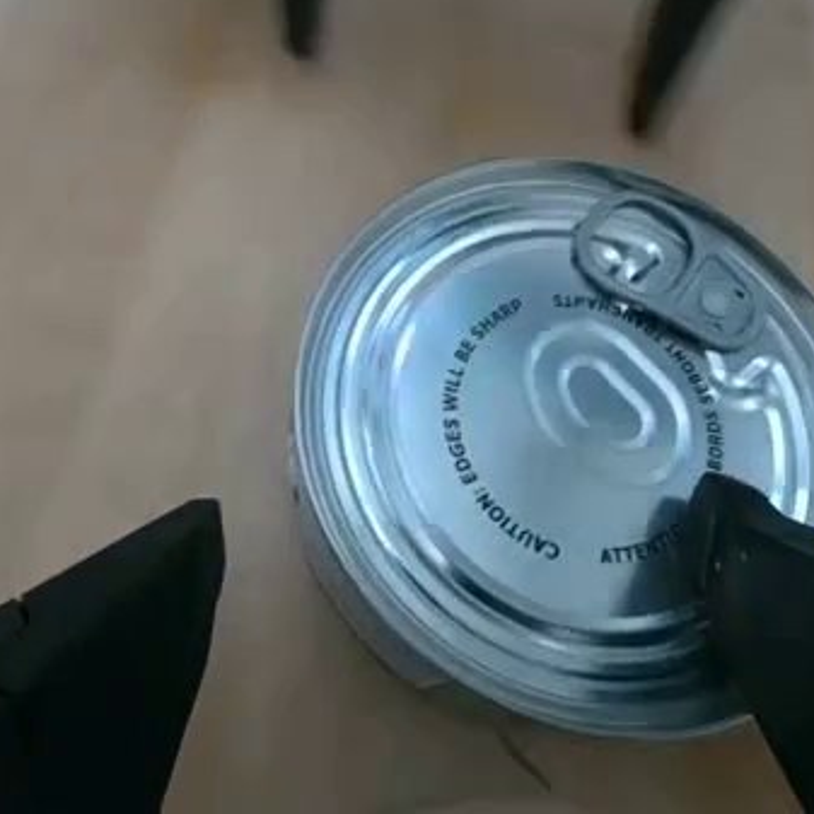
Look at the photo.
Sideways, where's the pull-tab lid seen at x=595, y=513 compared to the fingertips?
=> 1.8 centimetres right to line up with the pull-tab lid seen at x=595, y=513.
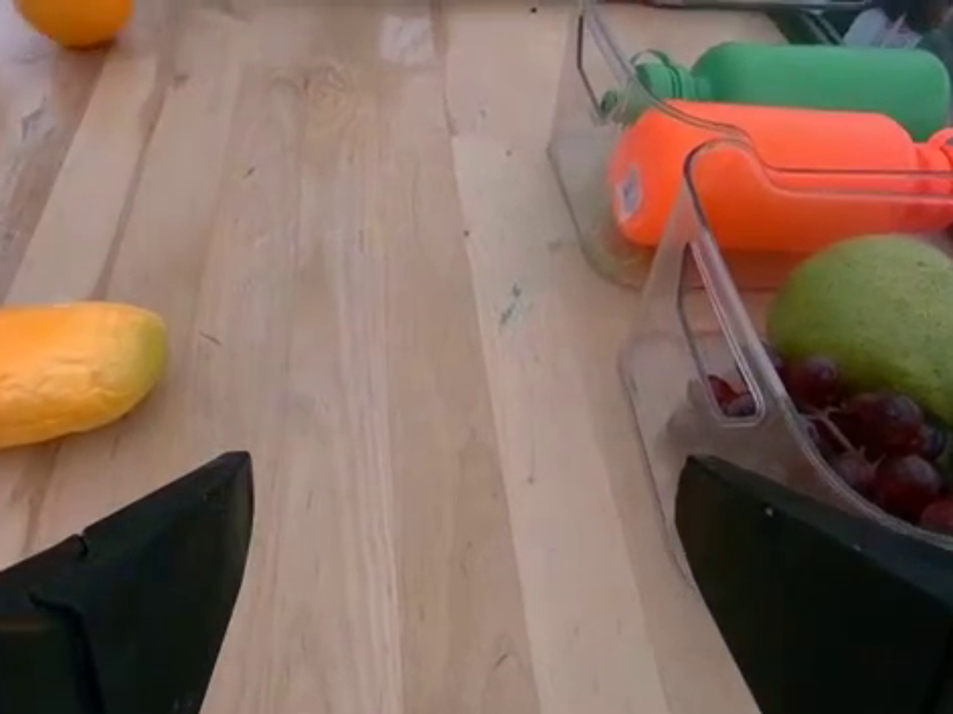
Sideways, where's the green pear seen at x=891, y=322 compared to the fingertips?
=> 18.3 centimetres right to line up with the green pear seen at x=891, y=322.
